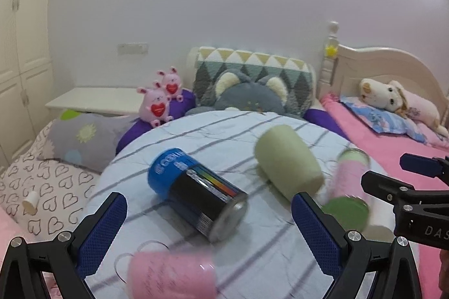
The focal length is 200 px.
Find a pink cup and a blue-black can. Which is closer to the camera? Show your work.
Pink cup: at (166, 282), depth ≈ 11.1 cm
Blue-black can: at (214, 206), depth ≈ 17.7 cm
Depths: 11.1 < 17.7
Closer to the camera: pink cup
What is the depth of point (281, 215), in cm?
23.2
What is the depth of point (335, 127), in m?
0.785
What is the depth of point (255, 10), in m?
0.976
